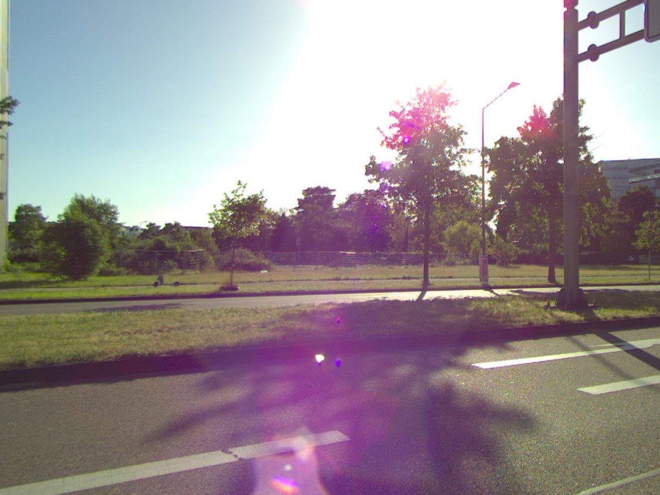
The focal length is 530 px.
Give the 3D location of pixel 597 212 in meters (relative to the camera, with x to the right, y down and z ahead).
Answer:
(16.42, -2.08, 31.37)

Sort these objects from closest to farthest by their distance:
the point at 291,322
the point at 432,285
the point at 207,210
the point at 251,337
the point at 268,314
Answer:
the point at 251,337
the point at 291,322
the point at 268,314
the point at 207,210
the point at 432,285

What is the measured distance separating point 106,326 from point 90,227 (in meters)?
25.0

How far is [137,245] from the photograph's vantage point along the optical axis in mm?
50012

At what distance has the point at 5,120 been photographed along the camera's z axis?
61.6 feet

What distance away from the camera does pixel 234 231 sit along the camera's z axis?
22.7m

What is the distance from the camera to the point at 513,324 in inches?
358

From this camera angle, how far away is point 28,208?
49.2m

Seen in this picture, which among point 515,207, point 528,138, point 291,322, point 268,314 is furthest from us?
point 515,207

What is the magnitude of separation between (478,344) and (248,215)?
51.0 ft

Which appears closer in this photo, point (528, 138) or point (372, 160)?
point (372, 160)

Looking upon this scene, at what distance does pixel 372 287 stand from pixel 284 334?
55.2ft

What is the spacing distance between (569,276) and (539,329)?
9.90ft

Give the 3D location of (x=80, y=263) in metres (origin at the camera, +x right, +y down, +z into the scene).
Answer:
(-13.71, 0.83, 30.27)

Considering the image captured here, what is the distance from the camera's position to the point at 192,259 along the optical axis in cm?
4887

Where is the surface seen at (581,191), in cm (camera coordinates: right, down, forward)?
(1397, -299, 2842)

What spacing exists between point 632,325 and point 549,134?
21811 millimetres

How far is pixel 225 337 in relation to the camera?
723cm

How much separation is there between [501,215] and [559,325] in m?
22.1

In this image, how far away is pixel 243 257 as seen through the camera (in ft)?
174

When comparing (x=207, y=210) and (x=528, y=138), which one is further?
(x=528, y=138)

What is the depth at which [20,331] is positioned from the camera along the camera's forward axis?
26.0 ft

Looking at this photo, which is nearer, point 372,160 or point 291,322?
point 291,322
